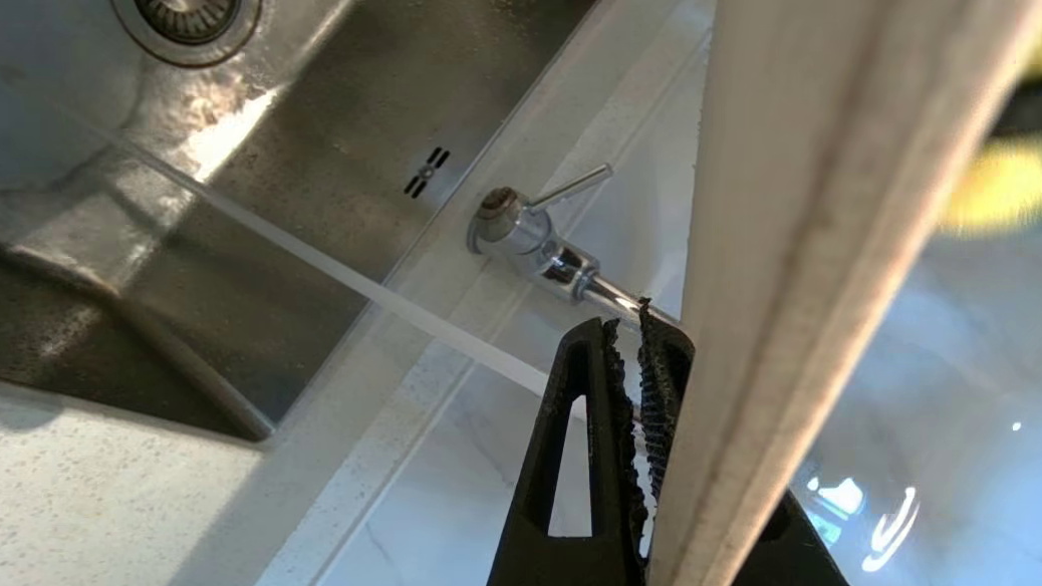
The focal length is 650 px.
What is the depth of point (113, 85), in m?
0.454
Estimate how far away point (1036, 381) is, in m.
0.558
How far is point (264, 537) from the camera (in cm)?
53.5
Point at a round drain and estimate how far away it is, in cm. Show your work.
Location: (193, 31)
Edge pixels: (128, 33), (251, 33)
Size in pixels = 251 - 128 = 123 px
Actual size ≈ 9.2 cm
Distance = focal length × actual size / size in pixels = 650 × 9.2 / 123 = 48.6 cm
